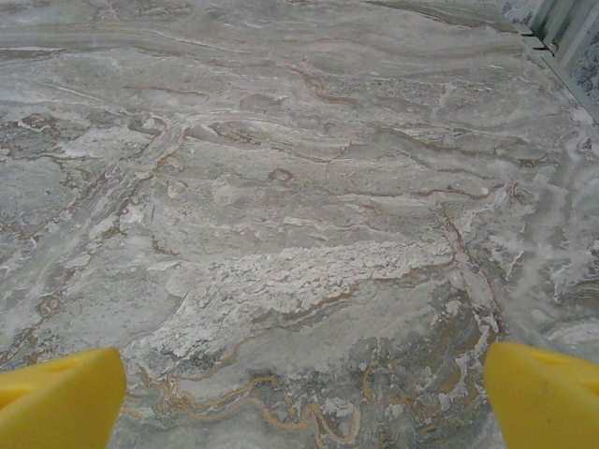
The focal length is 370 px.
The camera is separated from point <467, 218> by 20.7 cm.
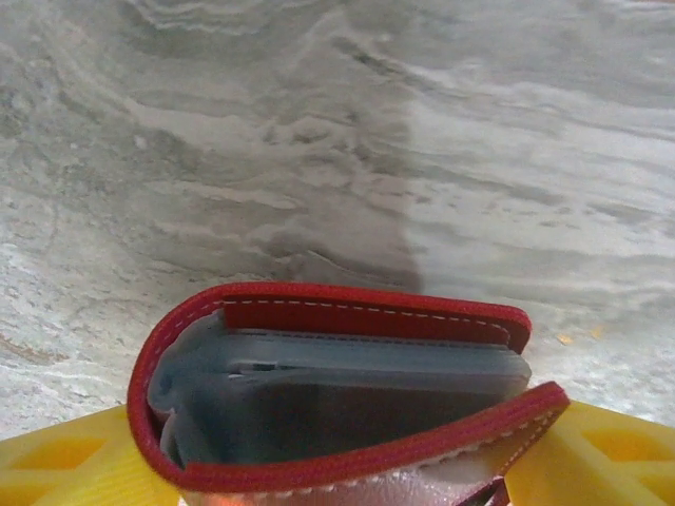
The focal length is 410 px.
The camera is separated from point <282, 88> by 7.8 cm.
